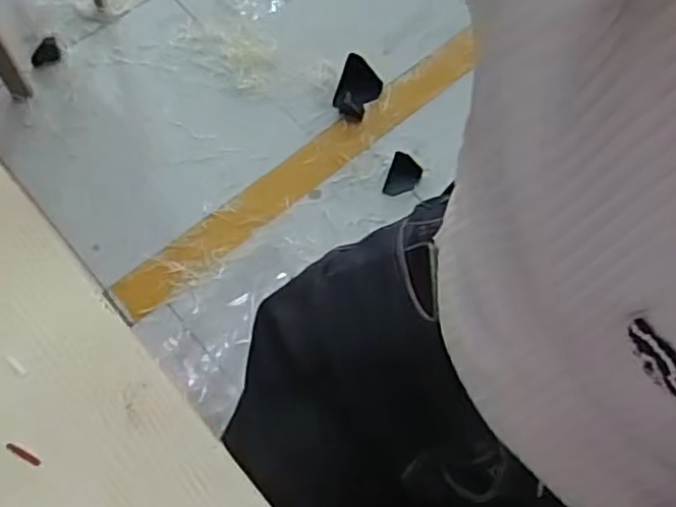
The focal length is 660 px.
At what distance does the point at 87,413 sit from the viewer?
0.29 m

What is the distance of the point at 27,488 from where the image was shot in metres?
0.28

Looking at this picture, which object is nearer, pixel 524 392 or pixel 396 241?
pixel 524 392

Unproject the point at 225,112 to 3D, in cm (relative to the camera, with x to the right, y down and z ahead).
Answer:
(-20.8, -26.0, 120.5)

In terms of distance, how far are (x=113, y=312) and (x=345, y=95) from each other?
3.163 feet

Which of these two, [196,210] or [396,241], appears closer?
[396,241]

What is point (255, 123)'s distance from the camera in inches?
47.27

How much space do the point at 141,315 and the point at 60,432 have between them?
0.79m

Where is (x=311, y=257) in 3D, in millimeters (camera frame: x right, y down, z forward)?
(-45, 6, 1089)

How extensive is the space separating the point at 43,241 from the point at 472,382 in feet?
0.83

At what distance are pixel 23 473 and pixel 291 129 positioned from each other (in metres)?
0.97

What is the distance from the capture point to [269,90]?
3.984ft

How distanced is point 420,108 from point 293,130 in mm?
236

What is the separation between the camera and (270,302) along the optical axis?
54.0cm

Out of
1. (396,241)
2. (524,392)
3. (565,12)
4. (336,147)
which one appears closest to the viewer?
(565,12)

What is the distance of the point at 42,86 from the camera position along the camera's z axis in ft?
3.93

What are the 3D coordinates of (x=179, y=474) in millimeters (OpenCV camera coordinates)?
(-70, 98, 289)

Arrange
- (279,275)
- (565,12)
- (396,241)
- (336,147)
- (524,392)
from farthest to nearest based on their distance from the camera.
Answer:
(336,147) → (279,275) → (396,241) → (524,392) → (565,12)

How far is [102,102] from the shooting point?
118.9 centimetres

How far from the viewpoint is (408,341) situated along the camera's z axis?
45.8 cm

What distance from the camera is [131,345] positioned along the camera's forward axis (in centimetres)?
31.0

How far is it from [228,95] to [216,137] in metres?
0.09

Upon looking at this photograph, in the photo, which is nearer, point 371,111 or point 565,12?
point 565,12
